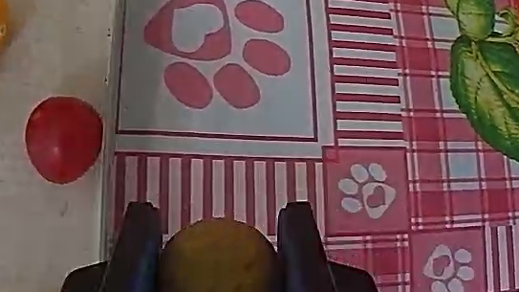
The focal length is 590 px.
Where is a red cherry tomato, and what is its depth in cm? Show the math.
Pixel: (62, 133)
Endpoints: (59, 183), (67, 96)
Size in pixels = √((67 − 59)² + (183 − 96)²) = 87 px
Actual size ≈ 2.4 cm
Distance from the camera = focal length × actual size ÷ size in pixels = 590 × 2.4 ÷ 87 = 16.3 cm
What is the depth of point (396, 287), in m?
0.172
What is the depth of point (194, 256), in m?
0.109
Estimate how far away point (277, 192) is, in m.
0.177
